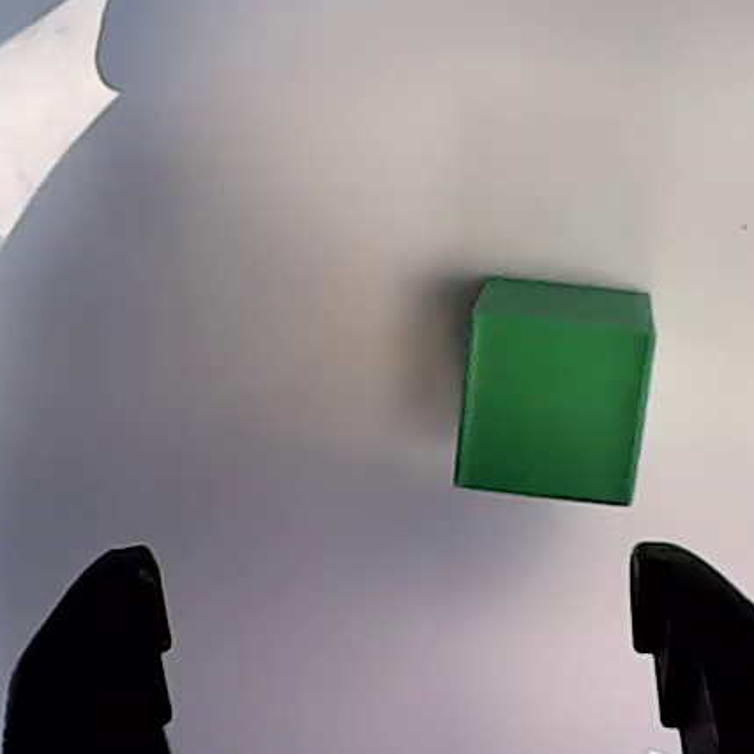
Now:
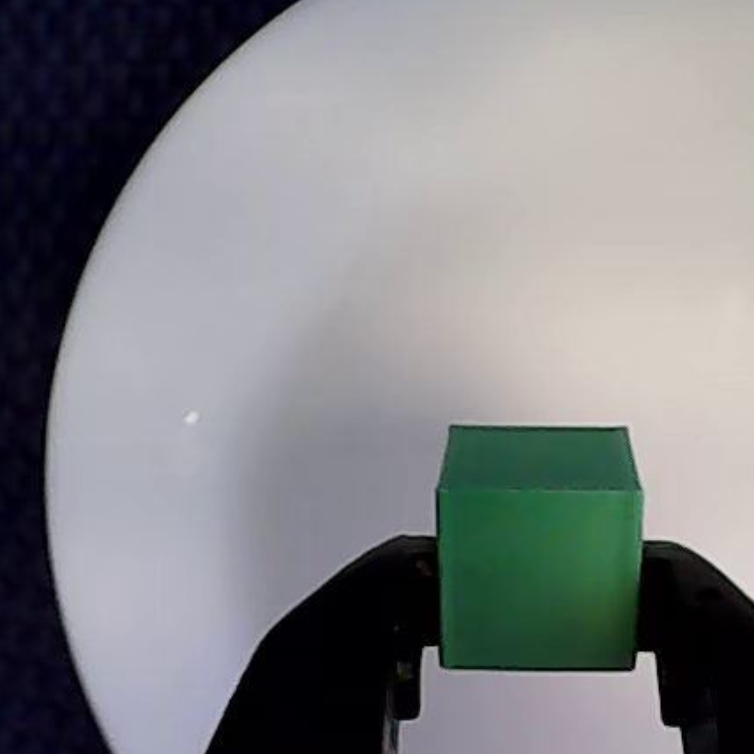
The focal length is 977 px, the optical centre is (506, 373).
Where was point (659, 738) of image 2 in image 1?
out of view
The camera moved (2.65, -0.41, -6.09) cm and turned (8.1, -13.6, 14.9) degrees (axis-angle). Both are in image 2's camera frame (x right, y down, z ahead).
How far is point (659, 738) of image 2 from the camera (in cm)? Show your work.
Same point in image 1: out of view, so can't triangulate
Depth by eye ≈ 18.4 cm
